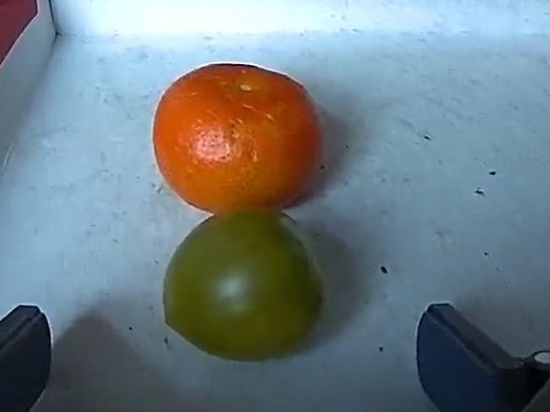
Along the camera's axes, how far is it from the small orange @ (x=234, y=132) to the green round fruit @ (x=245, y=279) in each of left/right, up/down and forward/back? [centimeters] Right by 0.2 centimeters, then down by 2.9 centimeters, then back by 3.4 centimeters
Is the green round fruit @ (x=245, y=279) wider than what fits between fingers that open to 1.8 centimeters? Yes
